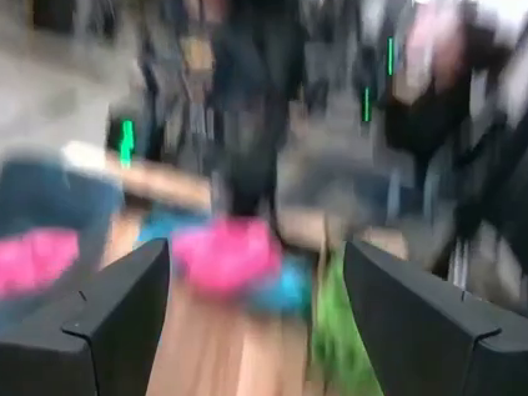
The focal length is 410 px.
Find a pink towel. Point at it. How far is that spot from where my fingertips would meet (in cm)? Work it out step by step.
Where the fingertips would meet: pixel (262, 260), depth ≈ 11.0 cm
Pink towel: pixel (226, 252), depth ≈ 60.8 cm
Forward = object depth - fingertip depth = 60.8 - 11.0 = 49.8 cm
Right of the fingertips ≈ -0.7 cm
Down from the fingertips ≈ 7.6 cm
Total distance = √(forward² + right² + down²) = √(49.8² + (-0.7)² + 7.6²) = 50.4 cm
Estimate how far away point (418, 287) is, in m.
0.076
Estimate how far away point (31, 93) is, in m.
3.795
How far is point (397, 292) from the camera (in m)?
0.079
